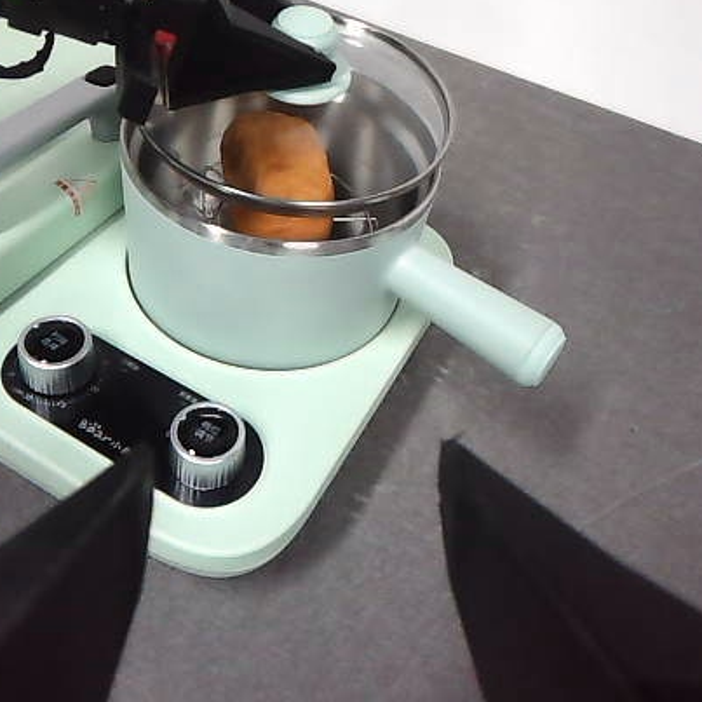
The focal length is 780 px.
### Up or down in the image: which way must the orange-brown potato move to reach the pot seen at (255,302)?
down

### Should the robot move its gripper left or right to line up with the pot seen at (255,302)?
left

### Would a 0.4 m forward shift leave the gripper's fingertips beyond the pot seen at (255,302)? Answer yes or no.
yes

